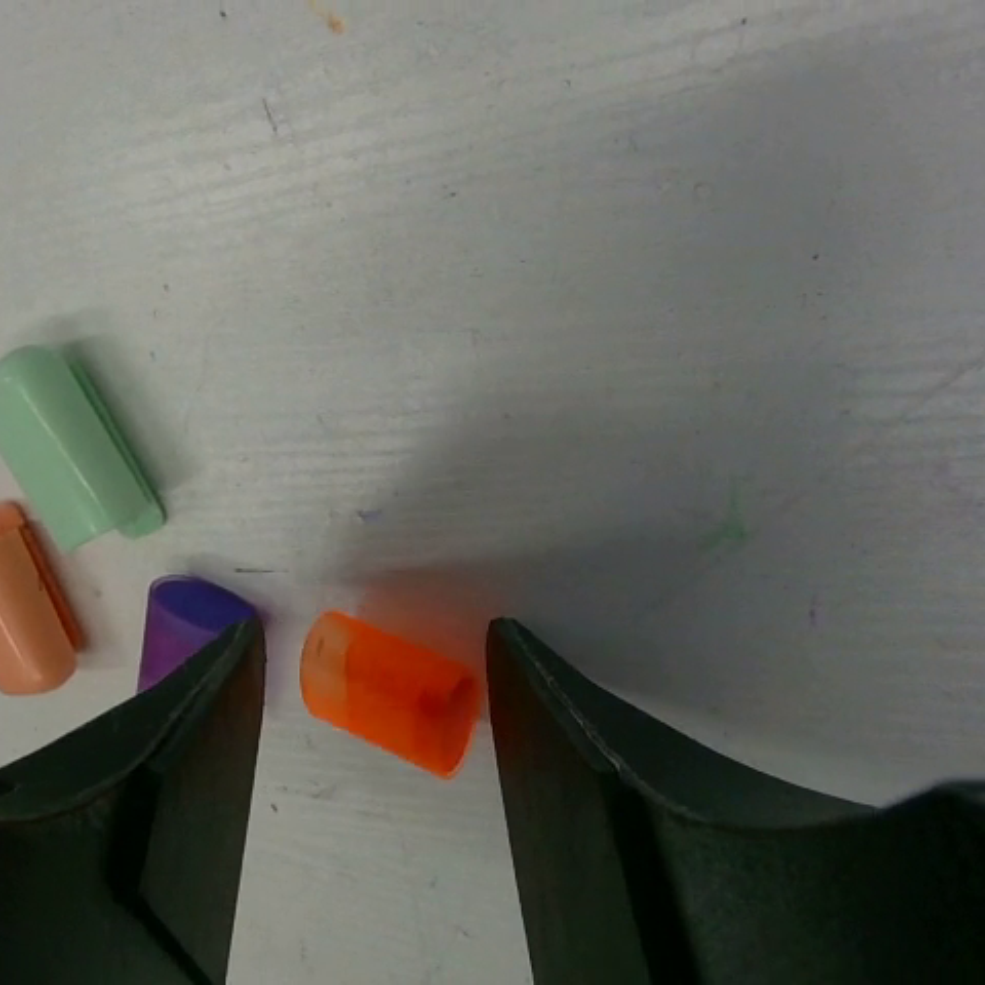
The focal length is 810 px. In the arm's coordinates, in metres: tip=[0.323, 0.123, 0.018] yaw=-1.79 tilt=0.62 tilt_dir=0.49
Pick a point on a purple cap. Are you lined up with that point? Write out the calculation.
Purple cap: at (185, 620)
Where the gripper would land, going straight down: (394, 580)
Error right in the picture: about -0.040 m
Error up in the picture: about -0.012 m
Picture right, in the arm's axes = (cos(yaw), sin(yaw)) = (cos(-1.79), sin(-1.79)) = (-0.217, -0.976)
Picture up, in the arm's axes = (-sin(yaw), cos(yaw)) = (0.976, -0.217)
Move = error right * picture right + error up * picture up = -0.040 * (-0.217, -0.976) + (-0.012) * (0.976, -0.217) = (-0.003, 0.042) m
New position = tip + move = (0.323, 0.123) + (-0.003, 0.042) = (0.320, 0.165) m
Length of the move = sqrt((-0.003)^2 + 0.042^2) = 0.042 m
Lined up (within 0.02 m)? 0.042 >= 0.02, so no
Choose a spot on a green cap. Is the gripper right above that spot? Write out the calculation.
Green cap: at (62, 448)
Where the gripper would land, going straight down: (394, 580)
Error right in the picture: about -0.063 m
Error up in the picture: about 0.024 m
Picture right, in the arm's axes = (cos(yaw), sin(yaw)) = (cos(-1.79), sin(-1.79)) = (-0.217, -0.976)
Picture up, in the arm's axes = (-sin(yaw), cos(yaw)) = (0.976, -0.217)
Move = error right * picture right + error up * picture up = -0.063 * (-0.217, -0.976) + 0.024 * (0.976, -0.217) = (0.037, 0.056) m
New position = tip + move = (0.323, 0.123) + (0.037, 0.056) = (0.360, 0.179) m
Length of the move = sqrt(0.037^2 + 0.056^2) = 0.067 m
Lined up (within 0.02 m)? 0.067 >= 0.02, so no
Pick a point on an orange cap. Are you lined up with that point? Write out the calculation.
Orange cap: at (392, 692)
Where the gripper would land, going straight down: (394, 580)
Error right in the picture: about 0.007 m
Error up in the picture: about -0.013 m
Picture right, in the arm's axes = (cos(yaw), sin(yaw)) = (cos(-1.79), sin(-1.79)) = (-0.217, -0.976)
Picture up, in the arm's axes = (-sin(yaw), cos(yaw)) = (0.976, -0.217)
Move = error right * picture right + error up * picture up = 0.007 * (-0.217, -0.976) + (-0.013) * (0.976, -0.217) = (-0.014, -0.004) m
New position = tip + move = (0.323, 0.123) + (-0.014, -0.004) = (0.309, 0.119) m
Length of the move = sqrt((-0.014)^2 + (-0.004)^2) = 0.015 m
Lined up (within 0.02 m)? 0.015 < 0.02, so yes
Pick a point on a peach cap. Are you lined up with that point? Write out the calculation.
Peach cap: at (7, 610)
Where the gripper would land, going straight down: (394, 580)
Error right in the picture: about -0.090 m
Error up in the picture: about -0.020 m
Picture right, in the arm's axes = (cos(yaw), sin(yaw)) = (cos(-1.79), sin(-1.79)) = (-0.217, -0.976)
Picture up, in the arm's axes = (-sin(yaw), cos(yaw)) = (0.976, -0.217)
Move = error right * picture right + error up * picture up = -0.090 * (-0.217, -0.976) + (-0.020) * (0.976, -0.217) = (0.000, 0.092) m
New position = tip + move = (0.323, 0.123) + (0.000, 0.092) = (0.323, 0.215) m
Length of the move = sqrt(0.000^2 + 0.092^2) = 0.092 m
Lined up (within 0.02 m)? 0.092 >= 0.02, so no
